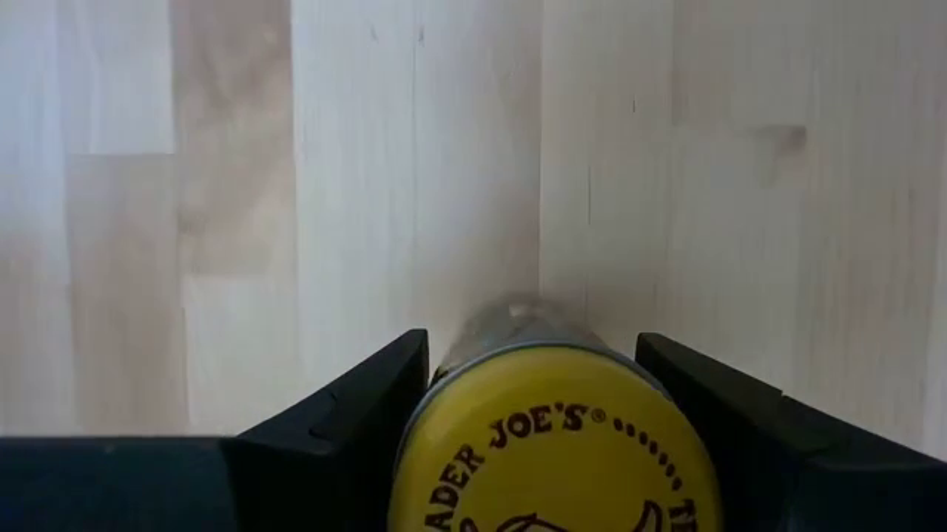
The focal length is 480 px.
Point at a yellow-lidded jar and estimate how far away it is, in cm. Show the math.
Pixel: (555, 438)
Opposite edges: (413, 413), (682, 413)
Apparent span = 682 - 413 = 269 px
Real span ≈ 4.0 cm
Depth = focal length × real span / apparent span = 480 × 4.0 / 269 = 7.1 cm
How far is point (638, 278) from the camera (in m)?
0.175
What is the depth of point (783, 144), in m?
0.168
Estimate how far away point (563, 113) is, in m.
0.172
